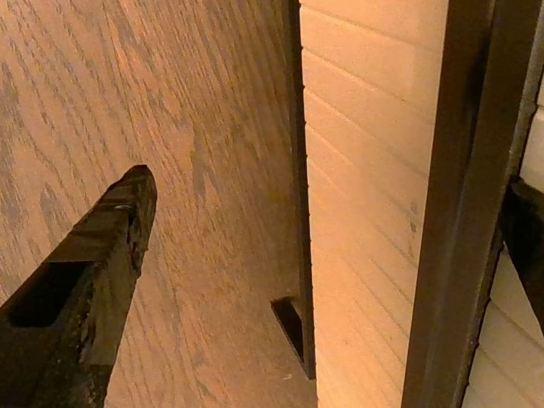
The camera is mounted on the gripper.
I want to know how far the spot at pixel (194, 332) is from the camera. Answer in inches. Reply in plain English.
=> The range from the camera to the spot at pixel (194, 332) is 19.1 inches.
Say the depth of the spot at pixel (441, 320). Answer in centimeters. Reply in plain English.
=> The range from the camera to the spot at pixel (441, 320) is 15.8 centimeters.
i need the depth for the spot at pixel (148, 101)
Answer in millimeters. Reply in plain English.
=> Looking through the camera, the spot at pixel (148, 101) is about 357 millimeters away.
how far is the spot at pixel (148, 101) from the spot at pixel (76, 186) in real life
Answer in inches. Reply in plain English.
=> Going straight from the spot at pixel (76, 186) to the spot at pixel (148, 101) covers 3.4 inches.
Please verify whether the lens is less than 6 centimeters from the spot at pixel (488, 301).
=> No.
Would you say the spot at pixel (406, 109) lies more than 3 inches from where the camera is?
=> Yes.
